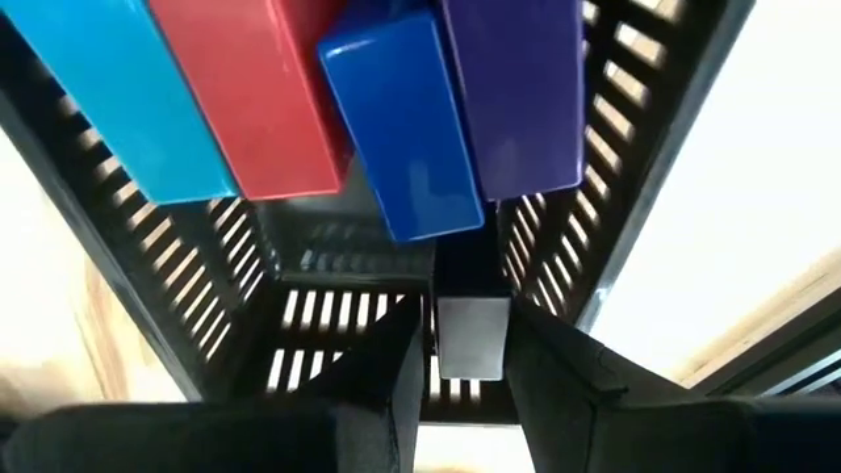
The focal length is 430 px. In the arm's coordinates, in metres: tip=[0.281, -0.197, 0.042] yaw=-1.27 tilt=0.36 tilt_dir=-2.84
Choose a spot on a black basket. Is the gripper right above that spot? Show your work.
Black basket: at (631, 157)
Going straight down, the gripper lands at: (470, 308)
Error right in the picture ≈ 0.027 m
Error up in the picture ≈ 0.045 m
Picture right, in the arm's axes = (cos(yaw), sin(yaw)) = (cos(-1.27), sin(-1.27)) = (0.296, -0.955)
Picture up, in the arm's axes = (-sin(yaw), cos(yaw)) = (0.955, 0.296)
Move = error right · picture right + error up · picture up = 0.027 · (0.296, -0.955) + 0.045 · (0.955, 0.296) = (0.051, -0.012) m
Goal = tip + move = (0.281, -0.197) + (0.051, -0.012) = (0.332, -0.209) m
Length of the move = √(0.051² + (-0.012)²) = 0.052 m
Lined up (within 0.02 m)? 0.052 ≥ 0.02, so no
